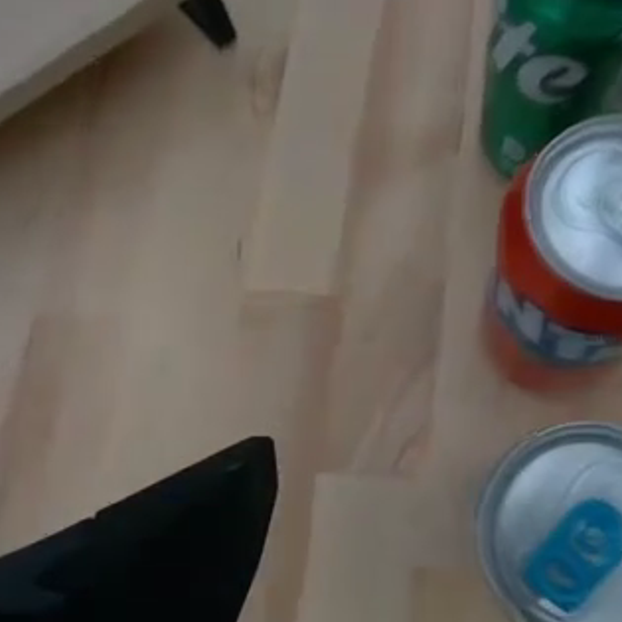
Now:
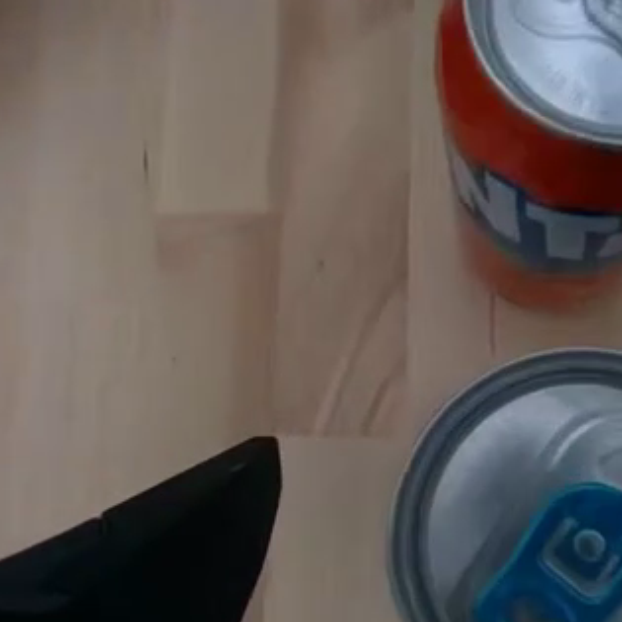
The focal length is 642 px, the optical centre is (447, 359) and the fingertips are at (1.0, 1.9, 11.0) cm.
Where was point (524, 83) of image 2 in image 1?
[556, 252]
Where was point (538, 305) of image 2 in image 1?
[538, 387]
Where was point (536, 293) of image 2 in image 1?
[540, 379]
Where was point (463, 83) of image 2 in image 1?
[516, 246]
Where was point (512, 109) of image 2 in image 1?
[547, 266]
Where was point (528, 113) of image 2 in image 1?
[556, 270]
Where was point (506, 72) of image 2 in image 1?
[546, 244]
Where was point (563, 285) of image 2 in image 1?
[563, 375]
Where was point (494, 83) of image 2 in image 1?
[538, 250]
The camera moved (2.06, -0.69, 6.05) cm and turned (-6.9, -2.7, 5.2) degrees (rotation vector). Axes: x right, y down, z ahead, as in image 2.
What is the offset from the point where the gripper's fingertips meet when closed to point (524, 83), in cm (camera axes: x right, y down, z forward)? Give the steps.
Match in image 1: (556, 252)
Lens distortion: small
Without the rotation = (556, 252) rotated by (6.9, 2.7, -5.2) degrees = (577, 158)
Shift in y = 158 - 83 = 75 px
Pixels from centre = 158 - 359 = -201 px
Depth = (focal length · move down - pixels from centre · move ahead) / shift = (642 · (-0.69) - (-201) · 6.05) / 75 = (-442.98 - (-1216.05)) / 75 = 773.07 / 75 = 10.3 cm
Right of the camera = (x - centre x) · depth / focal length = (524 - 447) · 10.3 / 642 = 1.2 cm
Down from the camera = (y - centre y) · depth / focal length = (83 - 359) · 10.3 / 642 = -4.4 cm
Offset = (right, down, depth) - fingertips = (1.2, -4.4, 10.3) - (1.0, 1.9, 11.0) = (0.2, -6.3, -0.7) cm
Between the fingers? no
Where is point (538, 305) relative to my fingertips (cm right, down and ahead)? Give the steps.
Match in image 1: (538, 387)
Lens distortion: small
Without the rotation = (538, 387) rotated by (6.9, 2.7, -5.2) degrees = (568, 300)
Shift in x = 568 - 538 = 30 px
Pixels from centre = 568 - 447 = 121 px
Depth = (focal length · move right - pixels from centre · move ahead) / shift = (642 · 2.06 - 121 · 6.05) / 30 = (1322.52 - 732.05) / 30 = 590.47 / 30 = 19.7 cm
Right of the camera = (x - centre x) · depth / focal length = (538 - 447) · 19.7 / 642 = 2.8 cm
Down from the camera = (y - centre y) · depth / focal length = (305 - 359) · 19.7 / 642 = -1.7 cm
Offset = (right, down, depth) - fingertips = (2.8, -1.7, 19.7) - (1.0, 1.9, 11.0) = (1.8, -3.6, 8.7) cm
Between the fingers? no
